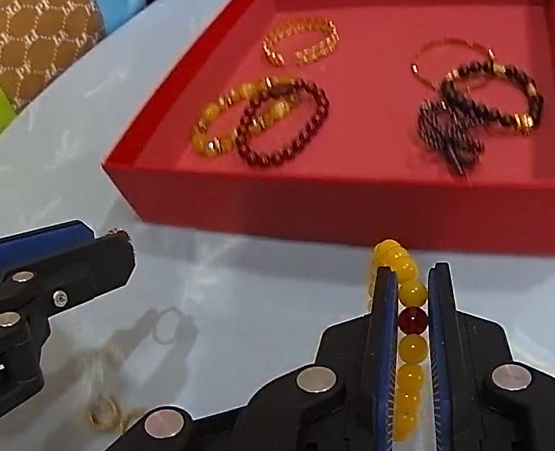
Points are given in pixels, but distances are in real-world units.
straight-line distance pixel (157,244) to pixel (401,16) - 25.0 cm
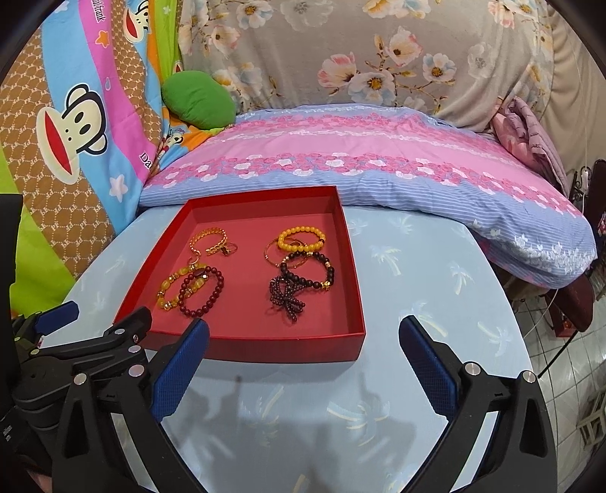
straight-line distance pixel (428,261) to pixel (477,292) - 7.7 cm
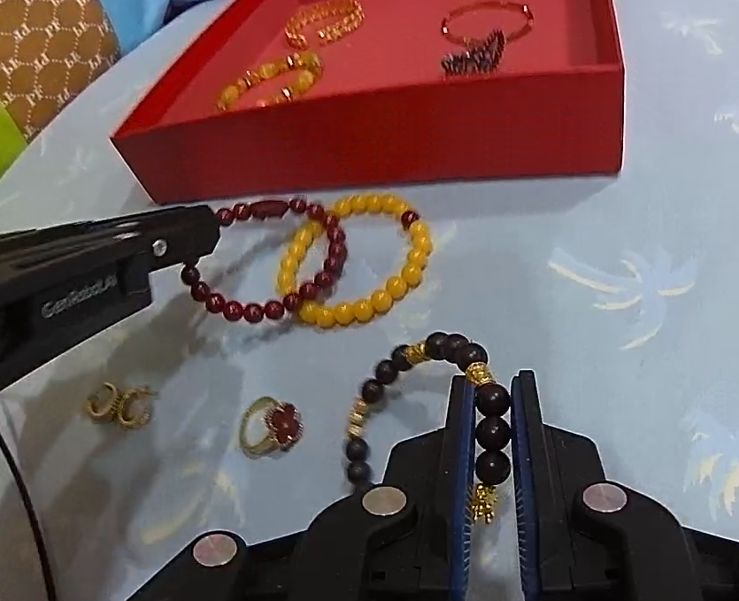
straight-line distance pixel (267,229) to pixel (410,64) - 13.3 cm
